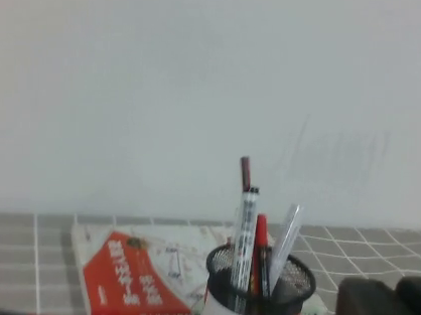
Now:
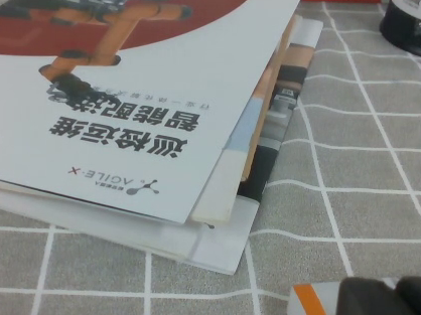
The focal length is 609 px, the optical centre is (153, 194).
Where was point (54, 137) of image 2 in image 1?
out of view
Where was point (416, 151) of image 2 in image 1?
out of view
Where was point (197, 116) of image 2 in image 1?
out of view
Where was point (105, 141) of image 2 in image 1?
out of view
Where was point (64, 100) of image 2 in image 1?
out of view
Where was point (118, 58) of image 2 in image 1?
out of view
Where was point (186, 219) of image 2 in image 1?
out of view
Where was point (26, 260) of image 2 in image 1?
out of view
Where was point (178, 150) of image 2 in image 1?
out of view
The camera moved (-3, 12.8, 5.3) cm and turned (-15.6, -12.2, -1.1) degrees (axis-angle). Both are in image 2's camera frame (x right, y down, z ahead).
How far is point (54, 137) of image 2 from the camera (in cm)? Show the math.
Match in image 1: out of view, so can't triangulate
Depth by eye ~ 33.9 cm
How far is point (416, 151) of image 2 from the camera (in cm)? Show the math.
Match in image 1: out of view, so can't triangulate
Depth by eye ~ 36.3 cm
